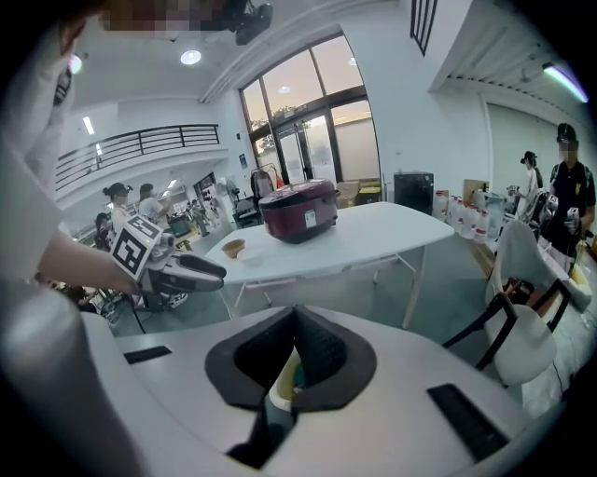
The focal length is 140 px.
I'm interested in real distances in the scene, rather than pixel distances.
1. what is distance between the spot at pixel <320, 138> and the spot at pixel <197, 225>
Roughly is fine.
approx 4.8 meters
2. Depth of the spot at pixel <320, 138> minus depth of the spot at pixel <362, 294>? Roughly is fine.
Roughly 1.8 meters farther from the camera.
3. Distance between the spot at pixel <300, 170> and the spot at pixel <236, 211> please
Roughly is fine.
approx 2.0 meters
